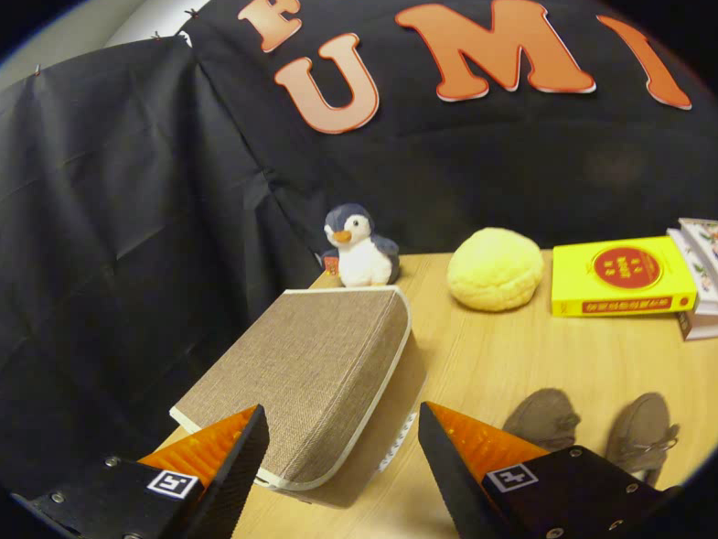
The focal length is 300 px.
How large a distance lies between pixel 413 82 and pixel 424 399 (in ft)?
2.37

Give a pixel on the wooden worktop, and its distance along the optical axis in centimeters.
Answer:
(573, 358), 32.7 centimeters

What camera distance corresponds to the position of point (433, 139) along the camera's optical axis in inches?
25.05

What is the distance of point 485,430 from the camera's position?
100 millimetres

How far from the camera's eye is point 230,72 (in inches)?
28.92

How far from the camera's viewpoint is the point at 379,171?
778mm

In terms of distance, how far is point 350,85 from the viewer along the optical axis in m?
0.63

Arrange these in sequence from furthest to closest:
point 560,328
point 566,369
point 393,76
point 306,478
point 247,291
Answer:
point 247,291 > point 393,76 > point 560,328 > point 566,369 > point 306,478

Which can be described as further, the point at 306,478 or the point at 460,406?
the point at 460,406

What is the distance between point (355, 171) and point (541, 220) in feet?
1.70

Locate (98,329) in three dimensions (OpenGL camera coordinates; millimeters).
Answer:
(-707, -175, -570)

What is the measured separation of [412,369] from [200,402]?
10.24 inches

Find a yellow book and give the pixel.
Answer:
(619,275)

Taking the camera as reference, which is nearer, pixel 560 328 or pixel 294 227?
pixel 560 328

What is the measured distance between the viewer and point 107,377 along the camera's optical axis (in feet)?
1.85

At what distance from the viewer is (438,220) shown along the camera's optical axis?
770 millimetres

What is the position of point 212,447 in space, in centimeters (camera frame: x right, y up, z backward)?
(-5.5, -7.7, -8.4)

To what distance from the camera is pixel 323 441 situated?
0.20 m

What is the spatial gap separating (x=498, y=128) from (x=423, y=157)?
211 millimetres
